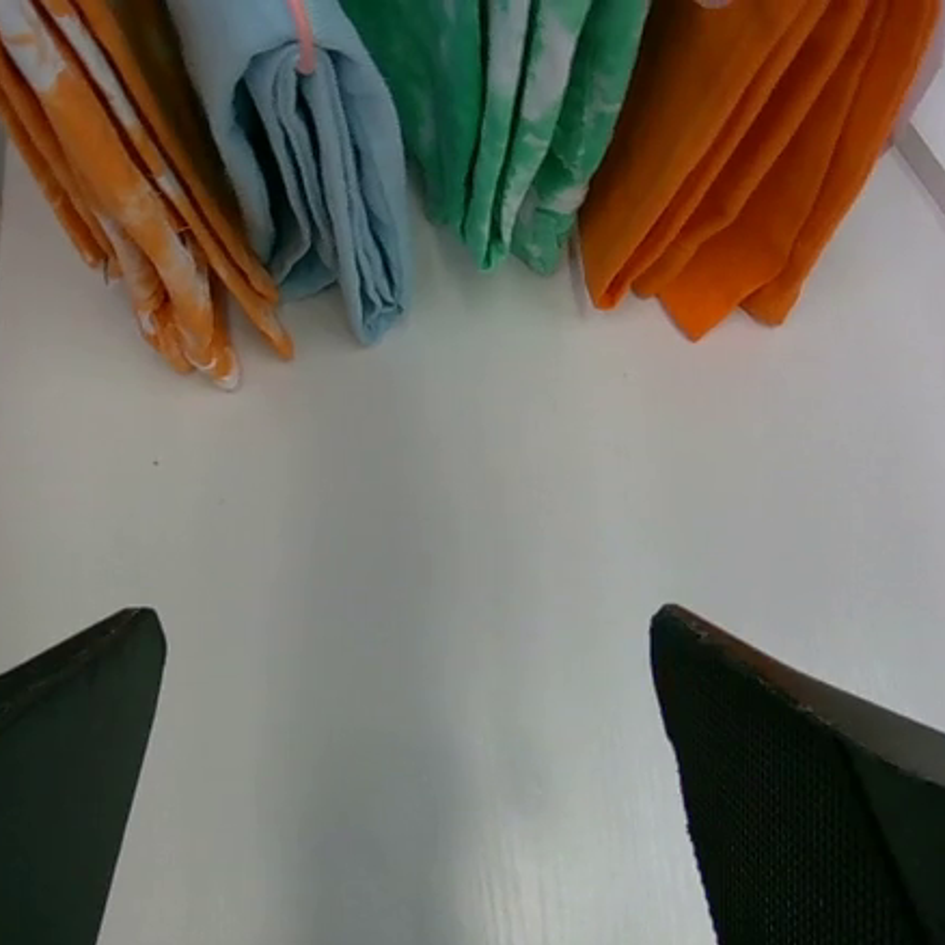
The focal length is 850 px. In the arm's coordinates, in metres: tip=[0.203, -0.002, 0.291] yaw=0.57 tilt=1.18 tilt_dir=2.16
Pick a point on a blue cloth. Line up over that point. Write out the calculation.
Blue cloth: at (307, 141)
Spot straight below the gripper: (437, 731)
Offset right in the picture ≈ -0.039 m
Offset up in the picture ≈ 0.196 m
Picture right, in the arm's axes = (cos(yaw), sin(yaw)) = (cos(0.57), sin(0.57)) = (0.842, 0.540)
Picture up, in the arm's axes = (-sin(yaw), cos(yaw)) = (-0.540, 0.842)
Move = offset right * picture right + offset up * picture up = -0.039 * (0.842, 0.540) + 0.196 * (-0.540, 0.842) = (-0.139, 0.144) m
Target = tip + move = (0.203, -0.002) + (-0.139, 0.144) = (0.064, 0.142) m
Distance to move = sqrt((-0.139)^2 + 0.144^2) = 0.200 m
Lined up already (within 0.02 m)? 0.200 >= 0.02, so no
